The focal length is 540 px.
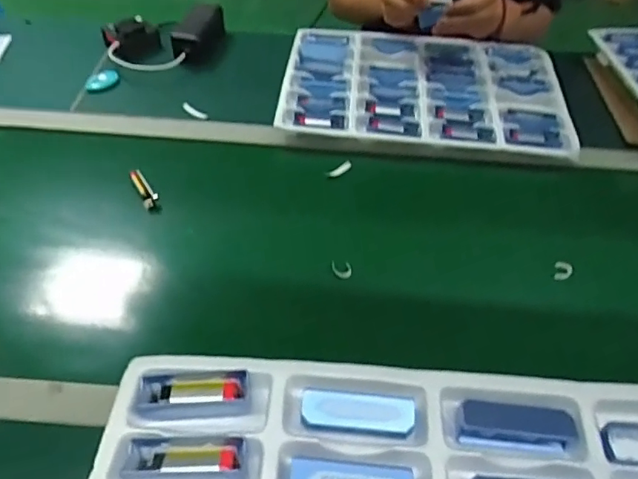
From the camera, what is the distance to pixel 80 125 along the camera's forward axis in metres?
0.852

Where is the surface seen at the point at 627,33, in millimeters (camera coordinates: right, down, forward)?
(594, -397, 1045)

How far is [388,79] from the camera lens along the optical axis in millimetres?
925

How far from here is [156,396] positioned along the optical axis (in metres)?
0.393

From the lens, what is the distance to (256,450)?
0.363 meters

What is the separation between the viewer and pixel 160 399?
0.392 m

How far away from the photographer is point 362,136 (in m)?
0.825

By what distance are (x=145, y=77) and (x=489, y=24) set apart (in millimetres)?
580

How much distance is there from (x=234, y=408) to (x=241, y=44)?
778 mm

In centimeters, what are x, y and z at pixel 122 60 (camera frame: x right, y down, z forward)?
(-34.4, -31.2, 94.9)

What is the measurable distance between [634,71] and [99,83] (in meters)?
0.889

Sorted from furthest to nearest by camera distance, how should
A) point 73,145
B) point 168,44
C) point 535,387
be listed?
point 168,44 → point 73,145 → point 535,387

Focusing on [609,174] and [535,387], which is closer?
[535,387]

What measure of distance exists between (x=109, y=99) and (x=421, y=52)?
1.784 ft

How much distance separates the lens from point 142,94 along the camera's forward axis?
2.923ft

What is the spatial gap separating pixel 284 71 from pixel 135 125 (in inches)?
10.36

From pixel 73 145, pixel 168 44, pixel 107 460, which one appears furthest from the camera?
pixel 168 44

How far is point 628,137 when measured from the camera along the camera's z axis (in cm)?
90.8

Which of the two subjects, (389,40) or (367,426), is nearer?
(367,426)

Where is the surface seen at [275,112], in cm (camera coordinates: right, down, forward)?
(-6.7, -19.6, 84.1)

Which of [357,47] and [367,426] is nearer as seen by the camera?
[367,426]

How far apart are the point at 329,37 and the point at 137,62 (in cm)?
34.7

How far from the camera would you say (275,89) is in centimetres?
88.5
